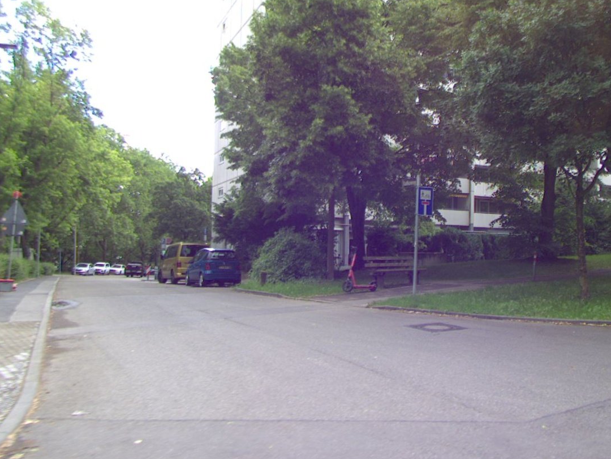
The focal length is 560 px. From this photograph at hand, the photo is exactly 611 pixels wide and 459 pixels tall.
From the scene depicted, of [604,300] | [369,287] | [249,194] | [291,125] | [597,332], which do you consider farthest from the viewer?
[249,194]

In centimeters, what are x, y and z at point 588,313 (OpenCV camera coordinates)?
(523, 149, 1021)

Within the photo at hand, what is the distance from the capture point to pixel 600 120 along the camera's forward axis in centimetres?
1226

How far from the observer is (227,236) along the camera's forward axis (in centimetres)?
3462

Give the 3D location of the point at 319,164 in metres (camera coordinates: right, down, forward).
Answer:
(0.43, -1.85, 16.53)

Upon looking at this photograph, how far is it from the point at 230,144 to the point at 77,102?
2459 centimetres

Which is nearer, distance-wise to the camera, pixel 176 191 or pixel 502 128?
pixel 502 128

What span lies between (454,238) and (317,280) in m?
16.7

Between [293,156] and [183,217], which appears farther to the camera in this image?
[183,217]

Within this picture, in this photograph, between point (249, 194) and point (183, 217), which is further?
point (183, 217)

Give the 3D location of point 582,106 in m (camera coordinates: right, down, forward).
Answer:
(5.75, -2.45, 11.41)

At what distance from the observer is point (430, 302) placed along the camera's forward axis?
12.2m

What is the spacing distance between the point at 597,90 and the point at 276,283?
11.8 m

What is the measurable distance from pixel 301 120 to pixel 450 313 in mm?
8548

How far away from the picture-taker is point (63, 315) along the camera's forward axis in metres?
11.4

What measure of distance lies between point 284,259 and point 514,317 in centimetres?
1162

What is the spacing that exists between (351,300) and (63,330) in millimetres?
6517

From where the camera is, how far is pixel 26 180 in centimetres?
3281

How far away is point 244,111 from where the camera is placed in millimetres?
21748

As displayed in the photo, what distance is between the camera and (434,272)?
76.9 feet

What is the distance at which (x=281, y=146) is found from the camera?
17.2m

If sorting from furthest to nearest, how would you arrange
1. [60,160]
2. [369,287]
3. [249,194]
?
1. [60,160]
2. [249,194]
3. [369,287]

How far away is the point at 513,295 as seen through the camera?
43.6 ft
